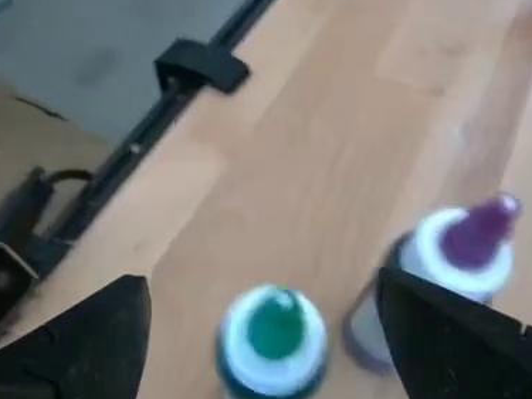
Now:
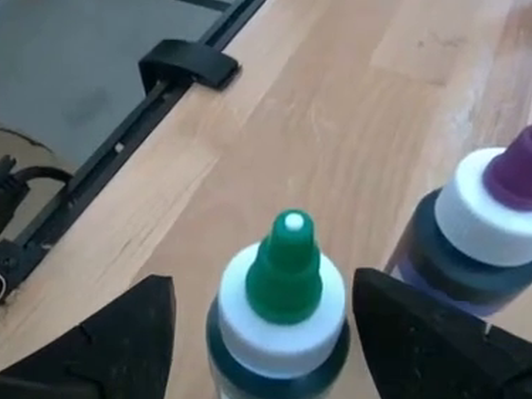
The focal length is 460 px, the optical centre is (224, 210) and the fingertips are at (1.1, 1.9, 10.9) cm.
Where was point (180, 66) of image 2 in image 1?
[193, 68]
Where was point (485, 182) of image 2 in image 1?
[440, 245]
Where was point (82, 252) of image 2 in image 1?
[102, 248]
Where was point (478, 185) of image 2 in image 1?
[435, 245]
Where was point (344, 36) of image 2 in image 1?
[351, 39]
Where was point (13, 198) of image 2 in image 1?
[41, 201]
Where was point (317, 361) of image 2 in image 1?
[295, 387]
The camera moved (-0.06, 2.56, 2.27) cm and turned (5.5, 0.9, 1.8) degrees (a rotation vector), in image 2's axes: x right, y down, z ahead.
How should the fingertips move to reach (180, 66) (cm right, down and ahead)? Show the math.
Match in image 1: (193, 68)
Lens distortion: small
With the camera's turn undone = (193, 68) rotated by (-5.5, -0.9, -1.8) degrees = (183, 116)
Shift in y = 116 - 66 = 50 px
Pixels from centre = 116 - 210 = -94 px
Depth = (focal length * move down - pixels from centre * move ahead) / shift = (460 * 2.56 - (-94) * 2.27) / 50 = (1177.6 - (-213.38)) / 50 = 1390.98 / 50 = 27.8 cm
Right of the camera = (x - centre x) * depth / focal length = (180 - 224) * 27.8 / 460 = -2.7 cm
Down from the camera = (y - centre y) * depth / focal length = (66 - 210) * 27.8 / 460 = -8.7 cm
Offset = (right, down, depth) - fingertips = (-2.7, -8.7, 27.8) - (1.1, 1.9, 10.9) = (-3.8, -10.6, 16.9) cm
Is that point where the fingertips would close? no
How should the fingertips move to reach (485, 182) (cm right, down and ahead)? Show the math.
Match in image 1: (440, 245)
Lens distortion: small
With the camera's turn undone = (440, 245) rotated by (-5.5, -0.9, -1.8) degrees = (435, 283)
Shift in y = 283 - 182 = 101 px
Pixels from centre = 283 - 210 = 73 px
Depth = (focal length * move down - pixels from centre * move ahead) / shift = (460 * 2.56 - 73 * 2.27) / 101 = (1177.6 - 165.71) / 101 = 1011.89 / 101 = 10.0 cm
Right of the camera = (x - centre x) * depth / focal length = (485 - 224) * 10.0 / 460 = 5.7 cm
Down from the camera = (y - centre y) * depth / focal length = (182 - 210) * 10.0 / 460 = -0.6 cm
Offset = (right, down, depth) - fingertips = (5.7, -0.6, 10.0) - (1.1, 1.9, 10.9) = (4.6, -2.5, -0.9) cm
Is that point where the fingertips would close? no
